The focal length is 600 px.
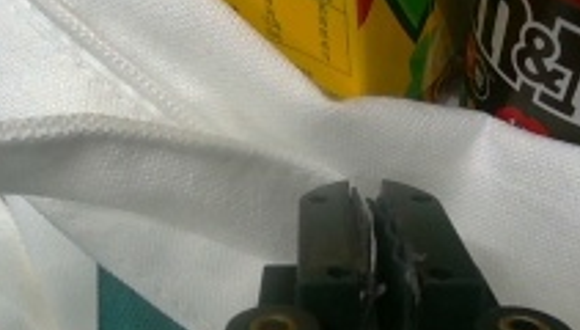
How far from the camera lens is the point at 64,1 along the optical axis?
10.3 centimetres

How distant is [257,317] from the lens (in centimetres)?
7.0

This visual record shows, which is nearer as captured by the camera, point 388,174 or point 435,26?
point 388,174

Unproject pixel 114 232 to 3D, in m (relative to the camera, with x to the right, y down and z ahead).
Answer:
(-0.028, 0.011, 0.094)

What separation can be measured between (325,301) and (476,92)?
2.86 inches

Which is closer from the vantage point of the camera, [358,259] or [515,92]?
[358,259]

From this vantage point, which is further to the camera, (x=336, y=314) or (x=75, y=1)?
(x=75, y=1)

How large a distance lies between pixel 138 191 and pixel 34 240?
0.210ft

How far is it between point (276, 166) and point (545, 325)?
0.145ft

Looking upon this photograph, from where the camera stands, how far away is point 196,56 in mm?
97

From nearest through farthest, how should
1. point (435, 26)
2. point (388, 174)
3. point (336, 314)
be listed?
1. point (336, 314)
2. point (388, 174)
3. point (435, 26)

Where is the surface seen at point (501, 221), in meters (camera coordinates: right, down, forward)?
(0.033, 0.009, 0.092)

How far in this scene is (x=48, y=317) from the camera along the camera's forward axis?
12.4cm

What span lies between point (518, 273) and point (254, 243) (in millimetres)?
42

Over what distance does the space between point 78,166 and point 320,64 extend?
0.053 m

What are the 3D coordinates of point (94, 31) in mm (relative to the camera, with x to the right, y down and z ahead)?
(-32, -21, 99)

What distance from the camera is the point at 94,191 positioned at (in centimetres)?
8.7

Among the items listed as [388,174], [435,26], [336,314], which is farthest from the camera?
[435,26]

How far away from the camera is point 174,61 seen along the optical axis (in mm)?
98

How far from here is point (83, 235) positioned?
95mm

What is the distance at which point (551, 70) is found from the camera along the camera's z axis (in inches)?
3.98

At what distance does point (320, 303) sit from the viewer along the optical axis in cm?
7.2

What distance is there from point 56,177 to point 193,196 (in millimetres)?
19
